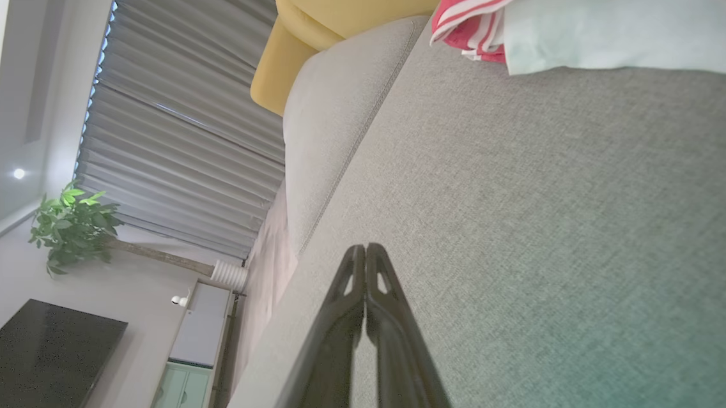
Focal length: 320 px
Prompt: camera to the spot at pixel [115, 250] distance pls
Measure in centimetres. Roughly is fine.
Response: approx. 310cm

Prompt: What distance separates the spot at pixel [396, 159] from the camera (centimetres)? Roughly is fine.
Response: approx. 28cm

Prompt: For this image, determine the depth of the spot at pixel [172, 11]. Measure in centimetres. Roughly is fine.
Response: approx. 303cm

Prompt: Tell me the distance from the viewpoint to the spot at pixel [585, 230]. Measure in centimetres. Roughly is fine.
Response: approx. 12cm

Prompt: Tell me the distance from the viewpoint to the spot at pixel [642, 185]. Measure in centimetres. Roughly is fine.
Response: approx. 11cm

